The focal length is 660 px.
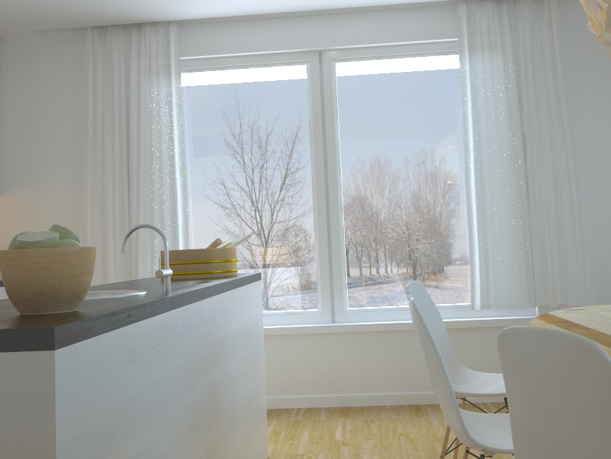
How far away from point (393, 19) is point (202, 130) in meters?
1.57

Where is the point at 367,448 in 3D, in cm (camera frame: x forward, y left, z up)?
(357, -33, -115)

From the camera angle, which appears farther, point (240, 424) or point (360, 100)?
point (360, 100)

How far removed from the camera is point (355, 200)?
4.63 metres

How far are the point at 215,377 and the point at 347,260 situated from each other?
237 centimetres

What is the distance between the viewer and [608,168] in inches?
174

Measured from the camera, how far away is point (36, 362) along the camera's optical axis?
1.16 meters

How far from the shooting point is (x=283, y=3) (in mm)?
4348

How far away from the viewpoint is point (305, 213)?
4.66 meters

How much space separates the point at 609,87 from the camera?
14.5ft

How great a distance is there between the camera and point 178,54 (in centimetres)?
465

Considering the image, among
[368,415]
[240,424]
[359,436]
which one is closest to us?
[240,424]

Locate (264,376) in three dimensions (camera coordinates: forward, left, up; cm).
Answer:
(350, 21, -76)

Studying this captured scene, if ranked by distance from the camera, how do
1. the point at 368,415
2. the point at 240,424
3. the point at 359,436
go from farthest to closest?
the point at 368,415
the point at 359,436
the point at 240,424

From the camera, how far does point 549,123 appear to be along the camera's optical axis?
14.4ft

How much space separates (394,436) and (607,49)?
238 centimetres

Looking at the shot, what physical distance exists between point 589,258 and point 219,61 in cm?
289

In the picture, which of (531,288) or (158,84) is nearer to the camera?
(531,288)

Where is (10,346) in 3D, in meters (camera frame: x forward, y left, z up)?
(1.16, 0.51, -0.20)

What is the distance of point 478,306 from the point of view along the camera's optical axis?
4.37 meters

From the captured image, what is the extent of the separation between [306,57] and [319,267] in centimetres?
149

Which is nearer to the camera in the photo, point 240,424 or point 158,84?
point 240,424

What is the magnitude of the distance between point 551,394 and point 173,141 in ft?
12.2
